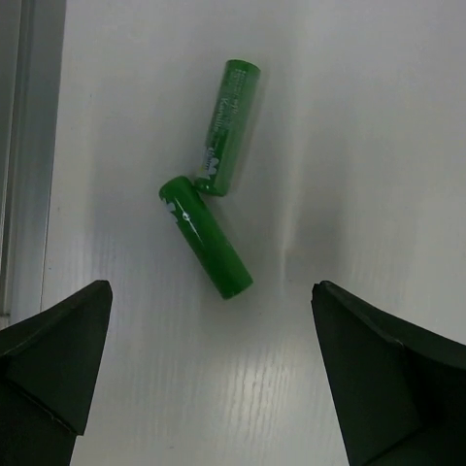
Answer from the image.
Query: depth of the glossy green cylindrical tube @ (x=201, y=230)
Measure in centimeters.
Result: 19.4 centimeters.
Query: My fingers vs the glossy green cylindrical tube @ (x=201, y=230): how far apart, left to right? Measure in centimeters.
Result: Left by 0.5 centimeters.
